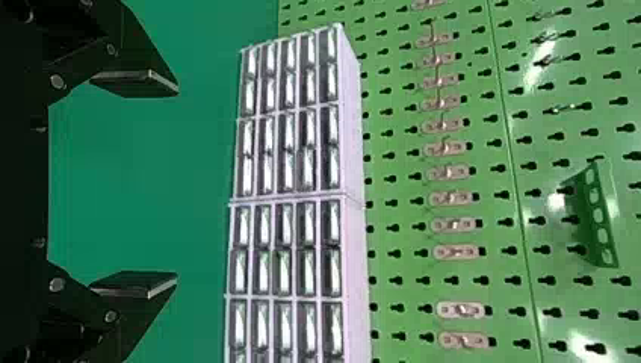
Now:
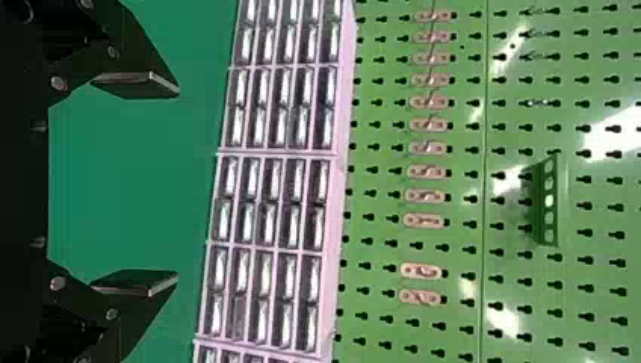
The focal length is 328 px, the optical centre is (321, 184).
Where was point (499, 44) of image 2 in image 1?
[509, 55]
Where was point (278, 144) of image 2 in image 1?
[287, 189]
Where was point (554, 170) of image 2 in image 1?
[596, 179]
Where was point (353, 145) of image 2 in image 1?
[368, 180]
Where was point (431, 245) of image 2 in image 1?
[468, 279]
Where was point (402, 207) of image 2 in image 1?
[430, 240]
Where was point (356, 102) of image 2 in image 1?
[366, 136]
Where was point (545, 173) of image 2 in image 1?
[587, 184]
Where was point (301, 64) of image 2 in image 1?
[302, 107]
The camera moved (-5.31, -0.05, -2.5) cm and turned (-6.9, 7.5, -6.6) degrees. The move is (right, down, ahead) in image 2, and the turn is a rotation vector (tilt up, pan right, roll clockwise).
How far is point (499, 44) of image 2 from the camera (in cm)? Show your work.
In image 1: (509, 55)
Lens distortion: small
With the camera's turn undone = (509, 55) rotated by (6.9, -7.5, 6.6) degrees = (479, 38)
Parallax in x = 479 - 499 = -20 px
Pixels from centre = 479 - 321 = 158 px
Depth = (focal length * move right - pixels from centre * move ahead) / parallax = (328 * (-5.31) - 158 * (-2.5)) / (-20) = (-1741.68 - (-395)) / (-20) = -1346.68 / (-20) = 67.3 cm
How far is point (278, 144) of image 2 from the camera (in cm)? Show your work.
In image 1: (287, 189)
Lens distortion: small
With the camera's turn undone = (287, 189) rotated by (6.9, -7.5, 6.6) degrees = (244, 142)
Parallax in x = 244 - 278 = -34 px
Pixels from centre = 244 - 321 = -77 px
Depth = (focal length * move right - pixels from centre * move ahead) / parallax = (328 * (-5.31) - (-77) * (-2.5)) / (-34) = (-1741.68 - 192.5) / (-34) = -1934.18 / (-34) = 56.9 cm
